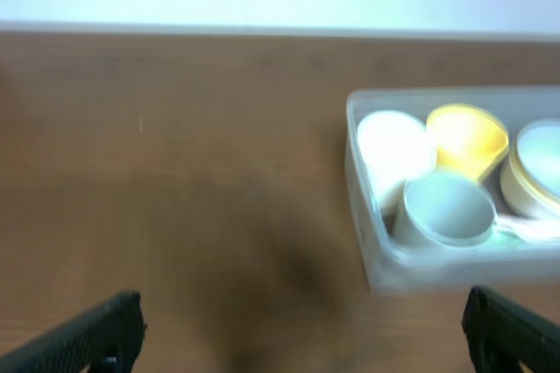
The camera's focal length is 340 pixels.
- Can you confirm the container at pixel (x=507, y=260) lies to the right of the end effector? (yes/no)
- yes
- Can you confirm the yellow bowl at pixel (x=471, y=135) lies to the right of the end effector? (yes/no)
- yes
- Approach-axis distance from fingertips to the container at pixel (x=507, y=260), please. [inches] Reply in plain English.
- The container at pixel (x=507, y=260) lies ahead of the gripper tips, along the gripper axis, by 5.4 in.
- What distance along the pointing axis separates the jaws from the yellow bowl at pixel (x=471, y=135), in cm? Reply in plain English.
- Counting only the direction the gripper points, the yellow bowl at pixel (x=471, y=135) is ahead of the jaw tips by 26.7 cm.
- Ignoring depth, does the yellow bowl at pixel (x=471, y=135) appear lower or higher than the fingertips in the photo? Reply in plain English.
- The yellow bowl at pixel (x=471, y=135) is higher in the photo.
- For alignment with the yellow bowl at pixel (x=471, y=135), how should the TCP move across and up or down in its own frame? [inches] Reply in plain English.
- The in-plane displacement from the gripper axis to the yellow bowl at pixel (x=471, y=135) amounts to 7.1 in to the right and 1.3 in down.
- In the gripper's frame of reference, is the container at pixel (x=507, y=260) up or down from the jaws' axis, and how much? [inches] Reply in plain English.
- The up/down move of the end effector in its own frame that lines it up with the container at pixel (x=507, y=260) is 3.6 in down.
